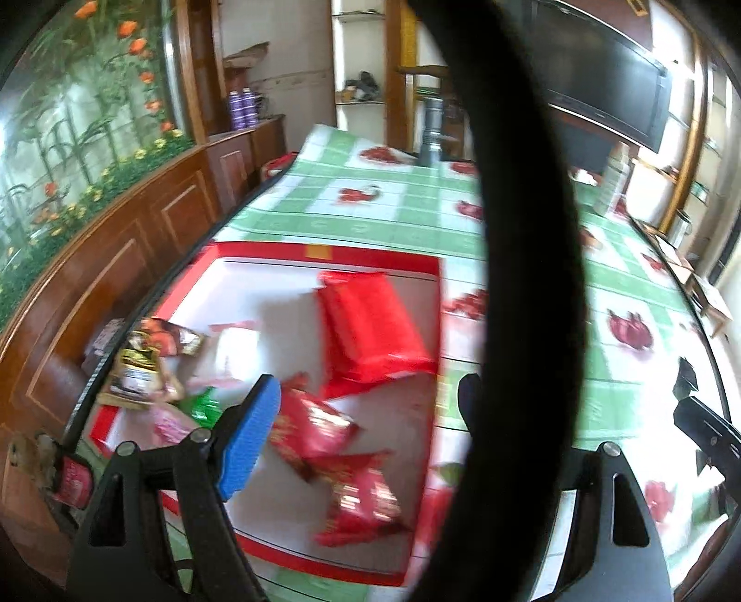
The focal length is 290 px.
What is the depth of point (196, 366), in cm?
20.1
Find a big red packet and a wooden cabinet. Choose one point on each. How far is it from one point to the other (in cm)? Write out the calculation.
Big red packet: at (371, 319), depth ≈ 20.2 cm
Wooden cabinet: at (139, 241), depth ≈ 76.7 cm
Gap across the image ≈ 86.5 cm
Depth gap = 76.7 - 20.2 = 56.5 cm
Total distance = √(gap across the image² + depth gap²) = √(86.5² + 56.5²) = 103.3 cm
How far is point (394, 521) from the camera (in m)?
0.121
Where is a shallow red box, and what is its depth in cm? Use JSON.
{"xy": [371, 252], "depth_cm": 27.1}
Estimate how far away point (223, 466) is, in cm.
6.2
